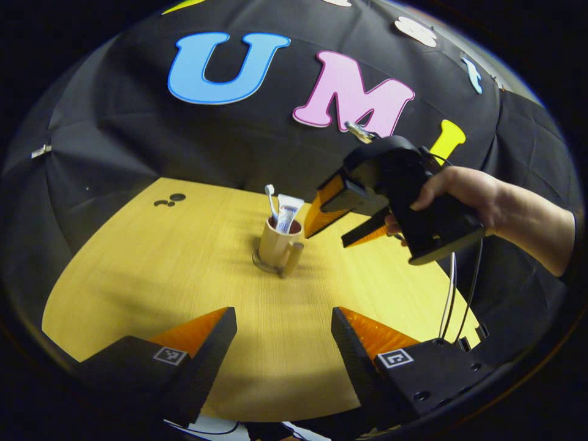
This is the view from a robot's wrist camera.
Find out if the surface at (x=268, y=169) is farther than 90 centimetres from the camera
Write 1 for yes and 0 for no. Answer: 0
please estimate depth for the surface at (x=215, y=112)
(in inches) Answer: around 17.7 inches
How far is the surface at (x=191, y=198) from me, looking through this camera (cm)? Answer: around 55.7 centimetres
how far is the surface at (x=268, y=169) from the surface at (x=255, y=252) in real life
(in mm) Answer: around 321 millimetres
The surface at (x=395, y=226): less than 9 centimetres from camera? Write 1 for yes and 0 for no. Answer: 0
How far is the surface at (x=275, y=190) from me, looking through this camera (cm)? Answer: around 67.9 centimetres
